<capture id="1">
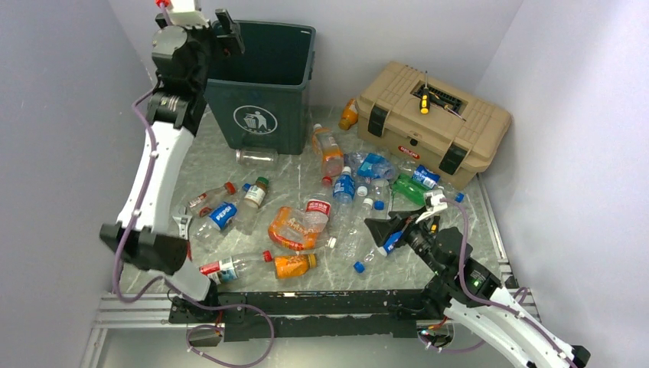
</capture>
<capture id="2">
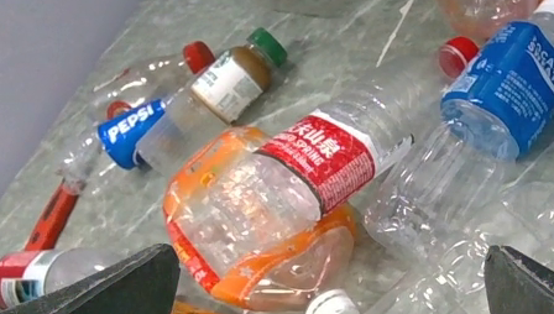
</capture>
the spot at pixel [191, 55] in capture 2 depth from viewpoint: 606 millimetres
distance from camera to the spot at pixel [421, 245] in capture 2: 355 millimetres
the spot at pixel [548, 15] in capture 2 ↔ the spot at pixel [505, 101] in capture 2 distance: 80 millimetres
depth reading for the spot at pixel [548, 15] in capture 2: 343 millimetres
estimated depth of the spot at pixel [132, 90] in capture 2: 634 millimetres
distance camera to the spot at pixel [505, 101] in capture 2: 314 millimetres
